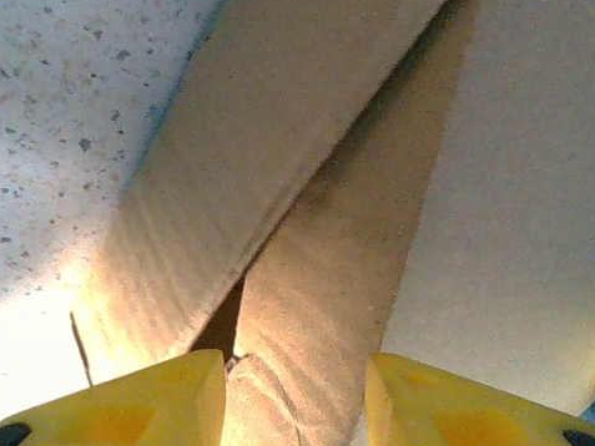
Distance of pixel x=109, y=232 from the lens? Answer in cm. 16.2 centimeters
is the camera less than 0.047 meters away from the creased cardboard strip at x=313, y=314 no
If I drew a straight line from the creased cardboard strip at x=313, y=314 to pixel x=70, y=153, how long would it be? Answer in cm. 8.0 centimeters
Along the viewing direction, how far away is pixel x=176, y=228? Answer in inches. 5.1 inches
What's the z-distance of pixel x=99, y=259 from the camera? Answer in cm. 16.7 centimeters
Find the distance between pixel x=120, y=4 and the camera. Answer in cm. 10.9 centimeters
